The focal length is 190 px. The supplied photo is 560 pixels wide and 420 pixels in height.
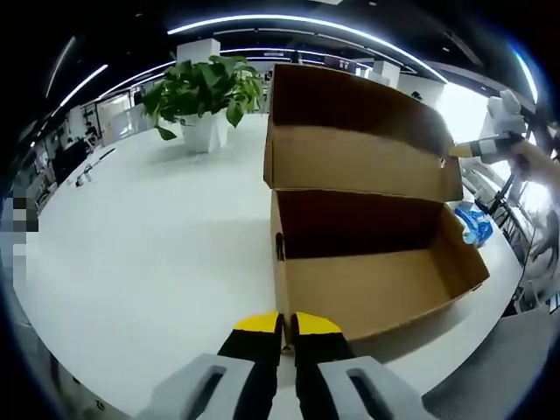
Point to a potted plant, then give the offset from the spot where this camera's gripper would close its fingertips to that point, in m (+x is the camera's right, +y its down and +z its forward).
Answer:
(206, 87), offset (-0.187, -0.371, 0.174)

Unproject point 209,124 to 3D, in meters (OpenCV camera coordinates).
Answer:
(-0.213, -0.279, 0.406)

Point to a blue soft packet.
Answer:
[477, 226]

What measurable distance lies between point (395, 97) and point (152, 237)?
0.44 metres

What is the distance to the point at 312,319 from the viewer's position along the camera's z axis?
93 millimetres

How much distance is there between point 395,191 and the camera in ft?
0.73

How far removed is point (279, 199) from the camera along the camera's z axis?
7.78 inches

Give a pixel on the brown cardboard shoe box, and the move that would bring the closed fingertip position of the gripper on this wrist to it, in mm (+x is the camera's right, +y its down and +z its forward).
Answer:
(376, 293), offset (115, 33, 83)

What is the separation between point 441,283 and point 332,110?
0.31 metres

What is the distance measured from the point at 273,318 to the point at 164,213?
30.9cm

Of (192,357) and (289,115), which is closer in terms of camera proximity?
(192,357)

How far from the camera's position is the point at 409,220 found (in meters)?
0.24

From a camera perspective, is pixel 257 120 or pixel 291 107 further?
pixel 257 120

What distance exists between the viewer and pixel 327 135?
0.694 feet

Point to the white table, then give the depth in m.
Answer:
(149,254), 0.225 m

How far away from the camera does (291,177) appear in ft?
0.66

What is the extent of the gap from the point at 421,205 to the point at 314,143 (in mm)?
184

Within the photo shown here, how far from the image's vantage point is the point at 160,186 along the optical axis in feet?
1.14

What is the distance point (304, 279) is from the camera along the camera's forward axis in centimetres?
21.8

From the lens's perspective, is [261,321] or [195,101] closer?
[261,321]

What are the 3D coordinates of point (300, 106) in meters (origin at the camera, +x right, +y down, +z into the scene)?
(0.015, -0.153, 0.195)
